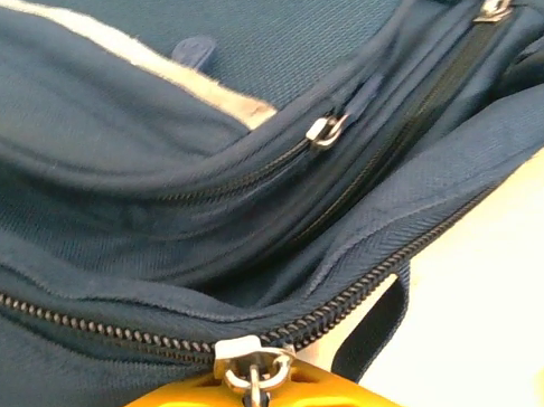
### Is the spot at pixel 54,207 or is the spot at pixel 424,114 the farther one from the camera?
the spot at pixel 424,114

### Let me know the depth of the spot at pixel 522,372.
0.183 meters

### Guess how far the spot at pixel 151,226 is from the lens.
0.127 meters

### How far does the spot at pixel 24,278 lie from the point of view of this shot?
0.103 meters

